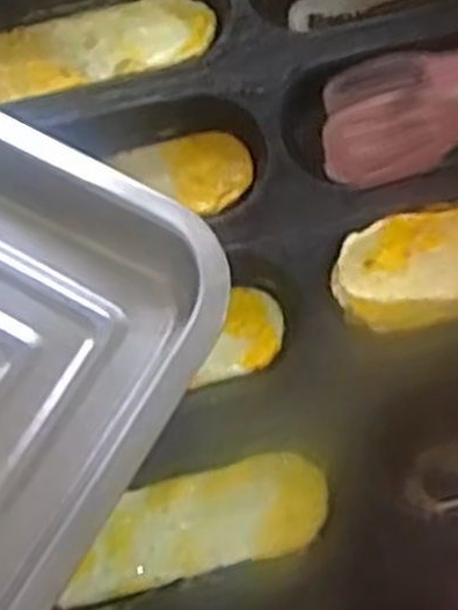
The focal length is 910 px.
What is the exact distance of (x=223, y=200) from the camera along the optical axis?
1.753 ft

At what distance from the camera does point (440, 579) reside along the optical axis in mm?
497

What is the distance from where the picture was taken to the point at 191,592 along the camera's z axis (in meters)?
0.497

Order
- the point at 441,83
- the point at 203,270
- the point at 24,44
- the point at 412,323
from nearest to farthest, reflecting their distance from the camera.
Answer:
1. the point at 203,270
2. the point at 441,83
3. the point at 412,323
4. the point at 24,44

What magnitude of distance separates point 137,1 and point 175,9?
2.5 cm

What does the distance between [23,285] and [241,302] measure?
157mm

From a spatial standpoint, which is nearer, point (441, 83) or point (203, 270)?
point (203, 270)

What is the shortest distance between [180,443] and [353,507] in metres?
0.100

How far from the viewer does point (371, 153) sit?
0.439 m

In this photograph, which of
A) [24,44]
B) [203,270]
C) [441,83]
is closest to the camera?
[203,270]

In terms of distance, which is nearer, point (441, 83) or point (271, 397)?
point (441, 83)

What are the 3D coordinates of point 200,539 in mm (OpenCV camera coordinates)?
(-14, 124, 515)

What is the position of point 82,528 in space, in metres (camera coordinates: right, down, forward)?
(-0.048, 0.074, 0.331)

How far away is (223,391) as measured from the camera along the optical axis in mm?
522

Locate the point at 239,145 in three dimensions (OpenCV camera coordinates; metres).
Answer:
(0.006, -0.095, 0.537)

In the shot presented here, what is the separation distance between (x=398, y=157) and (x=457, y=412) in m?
0.152

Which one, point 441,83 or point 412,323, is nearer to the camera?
point 441,83

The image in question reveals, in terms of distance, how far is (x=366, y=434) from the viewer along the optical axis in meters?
0.511

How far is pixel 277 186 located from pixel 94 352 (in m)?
0.167

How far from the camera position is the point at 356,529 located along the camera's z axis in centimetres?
50.7

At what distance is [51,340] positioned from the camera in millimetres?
391

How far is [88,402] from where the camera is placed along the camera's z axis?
1.263ft

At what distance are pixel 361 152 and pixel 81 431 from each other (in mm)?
183
